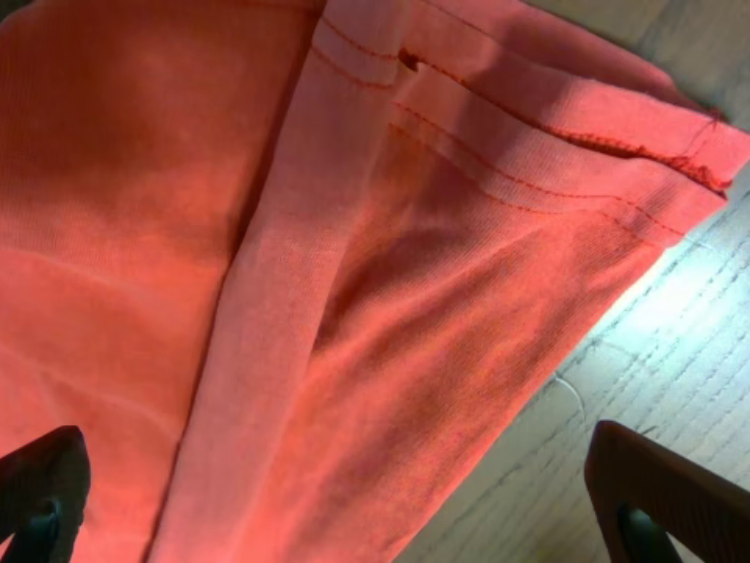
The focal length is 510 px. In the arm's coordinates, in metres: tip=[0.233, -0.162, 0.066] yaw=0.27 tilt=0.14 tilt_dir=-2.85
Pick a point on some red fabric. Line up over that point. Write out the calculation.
Red fabric: pixel (291, 352)
Going straight down, the gripper lands at: (367, 290)
Gap right in the picture ~ -0.023 m
Gap up in the picture ~ -0.020 m
Picture right, in the arm's axes = (cos(yaw), sin(yaw)) = (cos(0.27), sin(0.27)) = (0.964, 0.267)
Picture up, in the arm's axes = (-sin(yaw), cos(yaw)) = (-0.267, 0.964)
Move = gap right * picture right + gap up * picture up = -0.023 * (0.964, 0.267) + (-0.020) * (-0.267, 0.964) = (-0.017, -0.025) m
New position = tip + move = (0.233, -0.162) + (-0.017, -0.025) = (0.216, -0.187) m
Length of the move = sqrt((-0.017)**2 + (-0.025)**2) = 0.030 m
Lined up to begin with (within 0.02 m)? 0.030 >= 0.02, so no
